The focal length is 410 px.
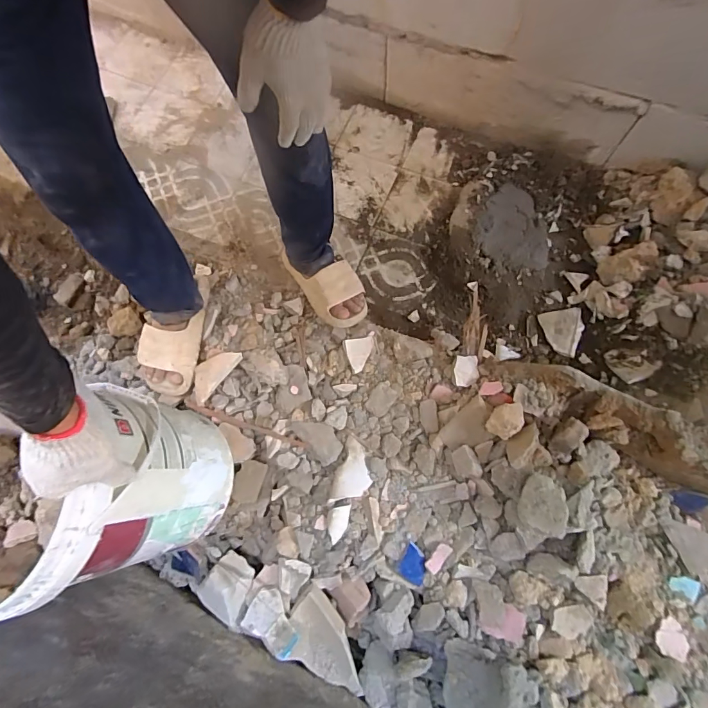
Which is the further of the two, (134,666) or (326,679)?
(326,679)

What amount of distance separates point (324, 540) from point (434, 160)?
93.8cm

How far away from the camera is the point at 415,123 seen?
1096 mm

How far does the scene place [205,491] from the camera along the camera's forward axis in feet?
2.334

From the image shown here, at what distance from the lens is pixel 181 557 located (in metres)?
0.835

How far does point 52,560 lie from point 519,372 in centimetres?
74.4

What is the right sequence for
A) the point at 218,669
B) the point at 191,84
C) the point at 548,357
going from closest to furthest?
the point at 218,669 → the point at 548,357 → the point at 191,84

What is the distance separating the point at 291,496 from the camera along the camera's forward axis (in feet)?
2.658

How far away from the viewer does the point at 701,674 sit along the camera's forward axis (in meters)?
0.772

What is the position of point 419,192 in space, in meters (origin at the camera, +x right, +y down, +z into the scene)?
(0.165, -0.408, 1.037)

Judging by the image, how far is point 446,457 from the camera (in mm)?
787

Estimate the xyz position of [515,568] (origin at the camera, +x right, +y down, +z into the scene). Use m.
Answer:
(0.302, 0.402, 0.768)

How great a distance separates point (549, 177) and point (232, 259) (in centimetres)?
80.6

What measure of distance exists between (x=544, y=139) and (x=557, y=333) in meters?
0.506

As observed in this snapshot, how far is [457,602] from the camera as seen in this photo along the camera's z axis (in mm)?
767

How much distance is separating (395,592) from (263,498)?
0.310 m

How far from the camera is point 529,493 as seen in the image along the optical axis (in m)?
0.704

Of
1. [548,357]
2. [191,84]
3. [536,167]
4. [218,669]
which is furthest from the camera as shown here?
[191,84]

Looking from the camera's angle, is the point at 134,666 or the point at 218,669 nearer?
the point at 134,666

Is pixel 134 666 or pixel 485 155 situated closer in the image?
pixel 134 666

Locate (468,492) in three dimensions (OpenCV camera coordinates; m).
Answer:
(0.217, 0.263, 0.780)

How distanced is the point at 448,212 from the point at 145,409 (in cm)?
80.1

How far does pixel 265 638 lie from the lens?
74.0 centimetres
